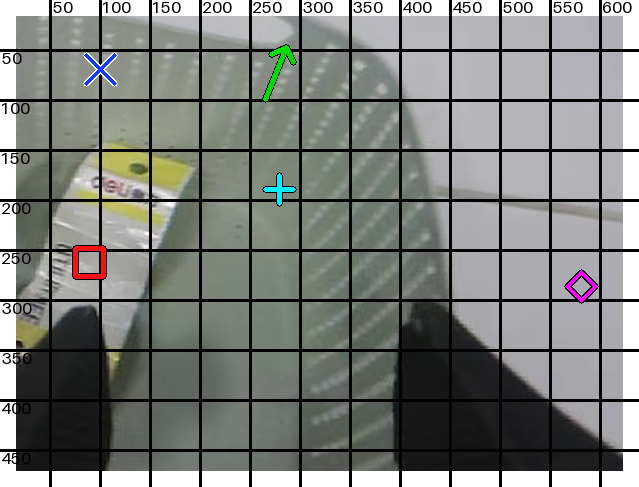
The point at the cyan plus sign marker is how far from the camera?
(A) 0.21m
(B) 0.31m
(B) 0.31m
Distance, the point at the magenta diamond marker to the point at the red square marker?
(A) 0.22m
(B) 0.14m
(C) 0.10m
(A) 0.22m
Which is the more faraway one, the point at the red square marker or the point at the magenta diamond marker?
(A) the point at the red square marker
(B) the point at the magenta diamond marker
(B) the point at the magenta diamond marker
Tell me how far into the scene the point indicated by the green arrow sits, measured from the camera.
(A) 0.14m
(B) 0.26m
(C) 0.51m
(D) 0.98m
(B) 0.26m
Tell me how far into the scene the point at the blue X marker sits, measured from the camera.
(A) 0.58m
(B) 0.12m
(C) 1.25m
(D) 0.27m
(D) 0.27m
